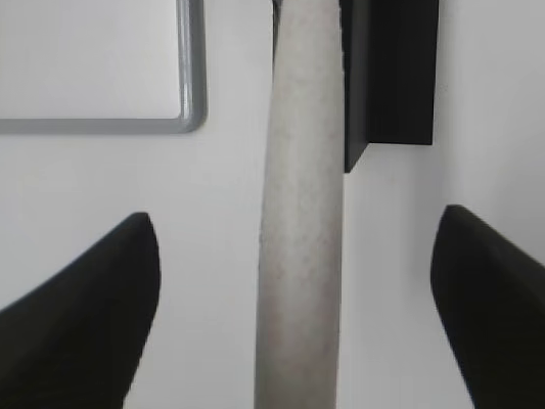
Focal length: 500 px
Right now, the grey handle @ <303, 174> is 2.3cm from the gripper tips.
